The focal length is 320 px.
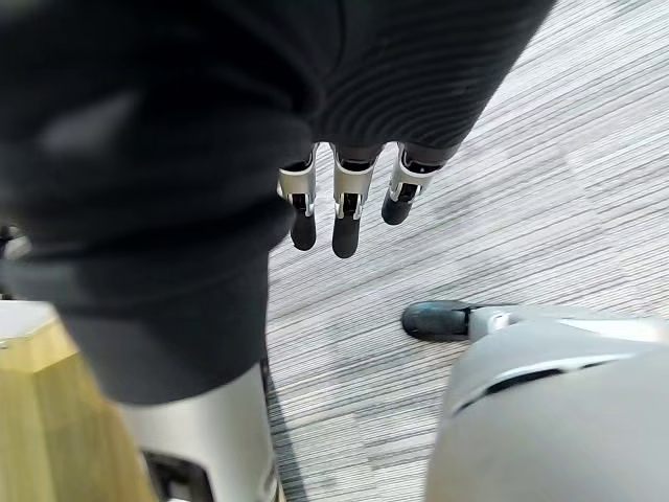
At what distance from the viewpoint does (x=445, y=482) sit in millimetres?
108

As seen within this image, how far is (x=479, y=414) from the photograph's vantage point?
0.12 m

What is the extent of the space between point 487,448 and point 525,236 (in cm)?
46.8

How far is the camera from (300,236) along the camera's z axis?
0.18 meters

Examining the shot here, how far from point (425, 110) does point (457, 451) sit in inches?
4.47

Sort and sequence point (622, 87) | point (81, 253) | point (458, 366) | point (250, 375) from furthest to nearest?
point (622, 87)
point (458, 366)
point (250, 375)
point (81, 253)

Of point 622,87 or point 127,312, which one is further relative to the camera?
point 622,87

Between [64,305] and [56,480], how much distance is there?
1.186ft

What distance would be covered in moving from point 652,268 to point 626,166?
14.6 centimetres

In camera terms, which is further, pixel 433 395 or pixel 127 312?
pixel 433 395

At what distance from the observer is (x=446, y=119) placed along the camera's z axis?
0.08 metres

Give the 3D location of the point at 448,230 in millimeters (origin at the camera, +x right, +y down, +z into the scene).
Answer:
(206, -55, 525)

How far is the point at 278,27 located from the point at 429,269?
52.6cm

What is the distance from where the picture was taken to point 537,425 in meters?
0.10

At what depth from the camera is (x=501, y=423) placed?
10.6cm

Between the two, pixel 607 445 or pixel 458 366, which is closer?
pixel 607 445

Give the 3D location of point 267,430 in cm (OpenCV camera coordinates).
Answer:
(-1.4, 3.9, 7.3)

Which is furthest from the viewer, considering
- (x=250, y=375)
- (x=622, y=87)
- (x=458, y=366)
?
(x=622, y=87)

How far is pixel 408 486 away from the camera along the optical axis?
1.720 feet

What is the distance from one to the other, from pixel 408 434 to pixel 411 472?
0.198ft

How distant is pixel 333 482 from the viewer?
57.2 cm

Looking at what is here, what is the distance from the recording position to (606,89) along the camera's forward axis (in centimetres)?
45.4

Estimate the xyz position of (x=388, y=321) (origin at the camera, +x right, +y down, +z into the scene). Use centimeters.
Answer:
(11.0, 10.2, 55.3)
